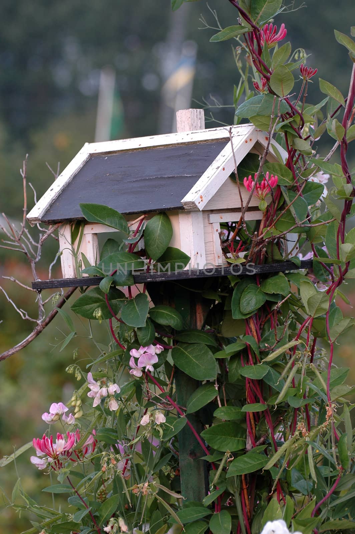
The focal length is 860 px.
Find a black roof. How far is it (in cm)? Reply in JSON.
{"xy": [135, 179], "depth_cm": 122.8}
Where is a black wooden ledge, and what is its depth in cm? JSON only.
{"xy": [181, 274], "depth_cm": 113.7}
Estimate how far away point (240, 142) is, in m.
1.184
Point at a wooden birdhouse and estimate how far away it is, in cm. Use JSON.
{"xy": [157, 186], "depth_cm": 119.5}
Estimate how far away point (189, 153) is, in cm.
123.4
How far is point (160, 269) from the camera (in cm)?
115.9
